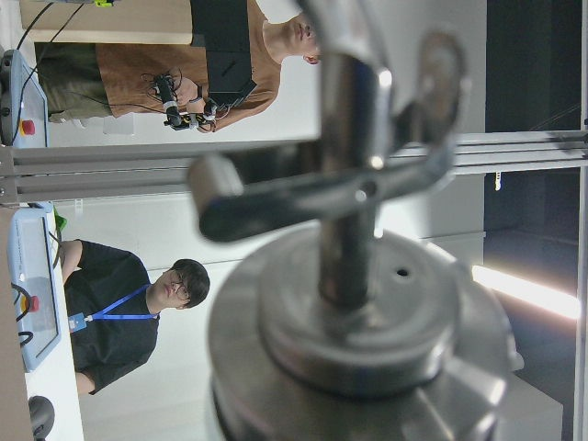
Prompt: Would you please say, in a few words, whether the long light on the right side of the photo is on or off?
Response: It is on

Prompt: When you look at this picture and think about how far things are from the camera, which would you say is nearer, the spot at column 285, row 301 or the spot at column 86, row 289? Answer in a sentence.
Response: For the spot at column 285, row 301 versus the spot at column 86, row 289, closer to the camera is the spot at column 285, row 301.

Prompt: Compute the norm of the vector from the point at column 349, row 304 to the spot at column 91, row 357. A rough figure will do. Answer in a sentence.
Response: The straight-line distance between the point at column 349, row 304 and the spot at column 91, row 357 is 171 cm.

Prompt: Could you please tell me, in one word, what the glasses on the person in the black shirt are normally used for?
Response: Seeing

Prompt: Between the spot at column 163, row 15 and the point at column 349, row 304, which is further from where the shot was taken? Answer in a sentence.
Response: Of the point at column 349, row 304 and the spot at column 163, row 15, the one with the larger depth is the spot at column 163, row 15.

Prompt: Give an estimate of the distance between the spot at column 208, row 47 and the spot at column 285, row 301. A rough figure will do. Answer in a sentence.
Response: Going straight from the spot at column 208, row 47 to the spot at column 285, row 301 covers 117 cm.

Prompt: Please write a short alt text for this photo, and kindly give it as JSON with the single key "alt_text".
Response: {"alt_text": "Sideways view of a blurry metal object with a lever in the foreground, with two people behind a metal frame in the background"}

